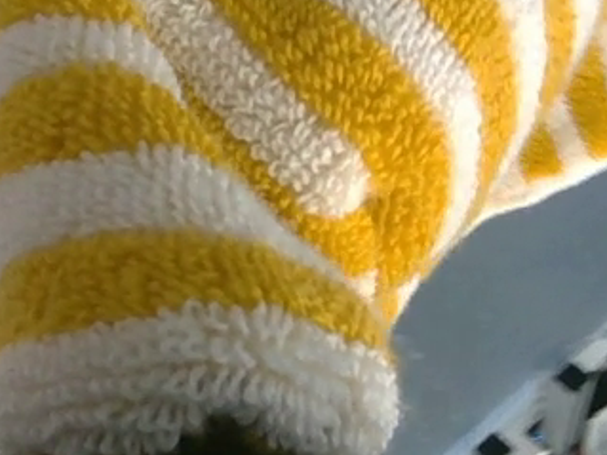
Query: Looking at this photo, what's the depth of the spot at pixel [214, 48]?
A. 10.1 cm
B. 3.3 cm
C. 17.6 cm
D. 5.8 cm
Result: A
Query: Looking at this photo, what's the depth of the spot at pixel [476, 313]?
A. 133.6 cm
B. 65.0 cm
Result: B
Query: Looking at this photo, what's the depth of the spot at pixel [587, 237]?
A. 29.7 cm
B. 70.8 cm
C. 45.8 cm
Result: B
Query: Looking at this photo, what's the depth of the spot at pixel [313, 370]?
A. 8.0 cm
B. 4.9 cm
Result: A
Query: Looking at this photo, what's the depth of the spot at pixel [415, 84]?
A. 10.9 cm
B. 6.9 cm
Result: A
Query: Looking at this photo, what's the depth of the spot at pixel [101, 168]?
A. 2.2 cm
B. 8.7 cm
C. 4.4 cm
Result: B
